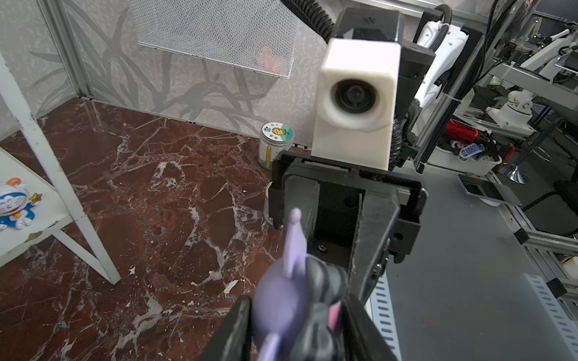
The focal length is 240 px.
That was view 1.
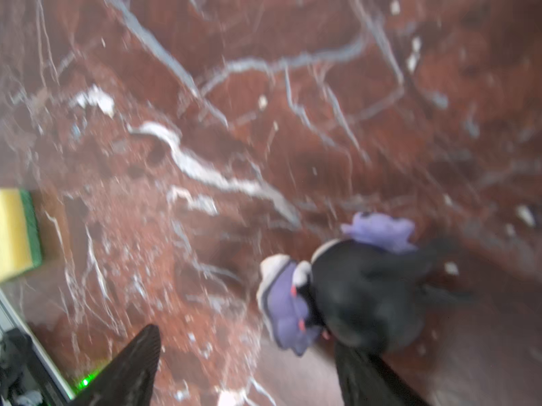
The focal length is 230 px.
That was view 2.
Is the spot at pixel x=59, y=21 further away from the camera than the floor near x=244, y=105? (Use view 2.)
yes
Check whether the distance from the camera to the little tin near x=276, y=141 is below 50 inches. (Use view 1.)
yes
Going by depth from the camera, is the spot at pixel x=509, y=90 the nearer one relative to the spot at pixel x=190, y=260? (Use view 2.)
yes
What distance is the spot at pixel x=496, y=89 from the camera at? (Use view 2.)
The camera sees the spot at pixel x=496, y=89 at a depth of 3.3 inches.
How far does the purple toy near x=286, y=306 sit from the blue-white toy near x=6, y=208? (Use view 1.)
The straight-line distance between the blue-white toy near x=6, y=208 and the purple toy near x=286, y=306 is 12.2 inches.
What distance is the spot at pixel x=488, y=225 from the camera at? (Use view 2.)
The camera is separated from the spot at pixel x=488, y=225 by 3.4 inches.
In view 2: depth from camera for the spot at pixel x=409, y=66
The camera's distance to the spot at pixel x=409, y=66 comes out to 3.6 inches.
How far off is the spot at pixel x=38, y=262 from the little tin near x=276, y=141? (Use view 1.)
The actual distance between the little tin near x=276, y=141 and the spot at pixel x=38, y=262 is close to 17.5 inches.
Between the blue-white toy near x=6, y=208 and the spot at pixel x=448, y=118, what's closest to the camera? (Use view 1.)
Between the spot at pixel x=448, y=118 and the blue-white toy near x=6, y=208, the nearer to the camera turns out to be the blue-white toy near x=6, y=208.
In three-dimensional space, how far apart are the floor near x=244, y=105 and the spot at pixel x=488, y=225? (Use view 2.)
The distance separating the floor near x=244, y=105 and the spot at pixel x=488, y=225 is roughly 4.2 inches.
